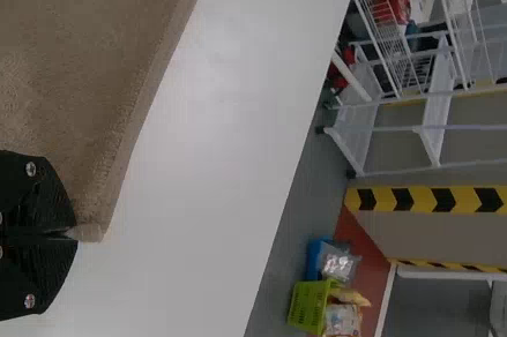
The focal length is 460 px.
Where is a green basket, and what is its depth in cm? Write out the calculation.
Location: (310, 293)
Endpoints: (302, 328), (318, 280)
Span in the image = √((318 − 302)² + (328 − 280)²) = 51 px
Real span ≈ 22.0 cm
Distance = focal length × real span ÷ span in the image = 460 × 22.0 ÷ 51 = 198.4 cm
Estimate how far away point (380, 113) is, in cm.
251.1
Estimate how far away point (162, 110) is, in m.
0.376
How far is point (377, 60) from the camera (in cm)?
211.8
